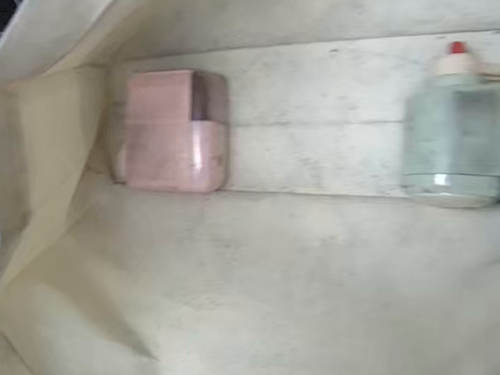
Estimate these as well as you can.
Q: would the pink dark-faced sharpener near [176, 114] be more than 2 inches across
Reply YES or NO.
A: YES.
